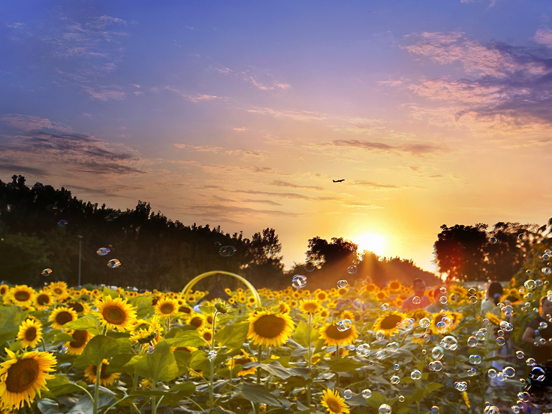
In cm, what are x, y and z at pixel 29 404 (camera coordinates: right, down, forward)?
(-68, 54, 135)

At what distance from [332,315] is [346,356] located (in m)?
1.41

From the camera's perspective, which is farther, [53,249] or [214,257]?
[53,249]

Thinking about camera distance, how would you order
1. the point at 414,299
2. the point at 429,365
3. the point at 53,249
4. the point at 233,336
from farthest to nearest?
the point at 53,249, the point at 414,299, the point at 429,365, the point at 233,336

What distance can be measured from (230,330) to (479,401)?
73.0 inches

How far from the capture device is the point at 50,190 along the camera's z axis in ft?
21.1

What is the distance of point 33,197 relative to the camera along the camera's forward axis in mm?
7418

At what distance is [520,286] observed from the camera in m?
5.30

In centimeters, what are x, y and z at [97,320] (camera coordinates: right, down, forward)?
(-60, 38, 164)

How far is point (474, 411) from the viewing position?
107 inches

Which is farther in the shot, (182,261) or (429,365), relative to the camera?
(182,261)

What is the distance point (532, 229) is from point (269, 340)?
4.40 meters

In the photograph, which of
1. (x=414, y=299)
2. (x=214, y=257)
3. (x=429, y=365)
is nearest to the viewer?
(x=429, y=365)

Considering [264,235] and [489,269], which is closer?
[264,235]

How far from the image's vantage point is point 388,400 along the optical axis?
6.87 feet

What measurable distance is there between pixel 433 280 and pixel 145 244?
3.34m

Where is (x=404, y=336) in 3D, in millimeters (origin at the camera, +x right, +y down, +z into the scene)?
(734, 741, 2846)

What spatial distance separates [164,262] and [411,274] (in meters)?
2.91

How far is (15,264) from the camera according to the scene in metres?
9.05

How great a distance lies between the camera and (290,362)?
6.59 feet

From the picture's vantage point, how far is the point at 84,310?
2.35 m

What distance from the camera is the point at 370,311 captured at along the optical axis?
3.86 meters

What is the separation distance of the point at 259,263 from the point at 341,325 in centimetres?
314
